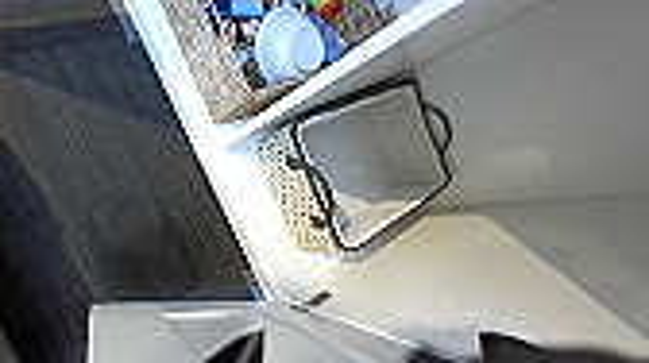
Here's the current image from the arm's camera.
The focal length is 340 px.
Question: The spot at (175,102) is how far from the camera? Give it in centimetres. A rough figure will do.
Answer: 77 centimetres

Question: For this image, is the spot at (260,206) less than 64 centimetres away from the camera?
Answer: no

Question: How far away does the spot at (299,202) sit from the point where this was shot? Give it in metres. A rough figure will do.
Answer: 0.74 metres

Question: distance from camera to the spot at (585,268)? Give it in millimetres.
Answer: 468 millimetres

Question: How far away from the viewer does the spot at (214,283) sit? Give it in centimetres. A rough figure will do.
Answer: 81 centimetres

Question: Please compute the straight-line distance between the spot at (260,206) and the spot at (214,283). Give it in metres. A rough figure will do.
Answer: 0.22 metres

